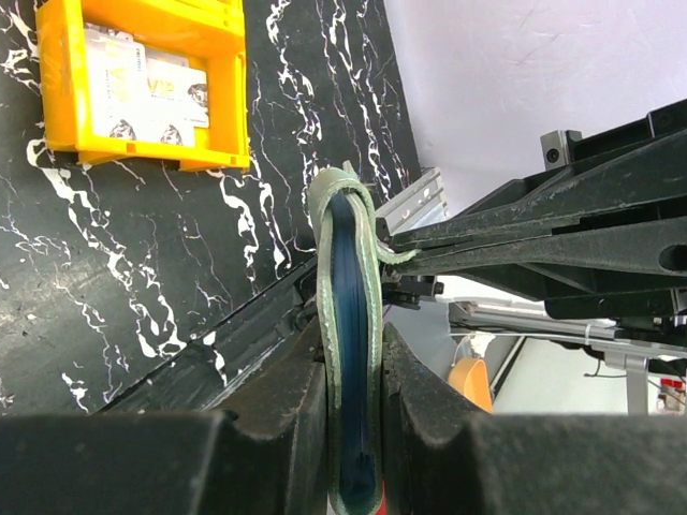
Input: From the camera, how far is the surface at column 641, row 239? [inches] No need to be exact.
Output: 5in
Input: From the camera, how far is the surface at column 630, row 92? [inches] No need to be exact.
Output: 23in
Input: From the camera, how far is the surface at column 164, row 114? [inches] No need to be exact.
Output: 17in
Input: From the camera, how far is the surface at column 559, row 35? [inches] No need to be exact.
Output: 24in
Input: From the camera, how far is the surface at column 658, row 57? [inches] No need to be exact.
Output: 22in
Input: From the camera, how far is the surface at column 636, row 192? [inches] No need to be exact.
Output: 5in
